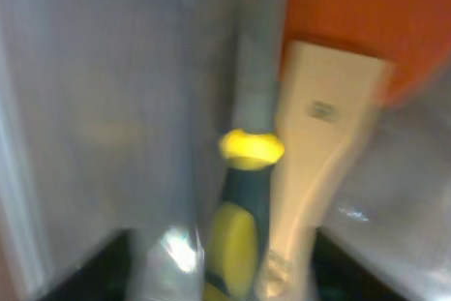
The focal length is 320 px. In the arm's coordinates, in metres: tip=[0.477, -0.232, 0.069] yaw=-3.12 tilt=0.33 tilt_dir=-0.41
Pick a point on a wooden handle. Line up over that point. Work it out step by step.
Wooden handle: at (324, 141)
Spot straight below the gripper: (256, 173)
Offset right in the picture ≈ 0.027 m
Offset up in the picture ≈ 0.016 m
Picture right, in the arm's axes = (cos(yaw), sin(yaw)) = (cos(-3.12), sin(-3.12)) = (-1.000, -0.022)
Picture up, in the arm's axes = (-sin(yaw), cos(yaw)) = (0.022, -1.000)
Move = offset right × picture right + offset up × picture up = 0.027 × (-1.000, -0.022) + 0.016 × (0.022, -1.000) = (-0.027, -0.017) m
New position = tip + move = (0.477, -0.232) + (-0.027, -0.017) = (0.450, -0.249) m
Length of the move = √((-0.027)² + (-0.017)²) = 0.032 m
Lined up already (within 0.02 m)? 0.032 ≥ 0.02, so no
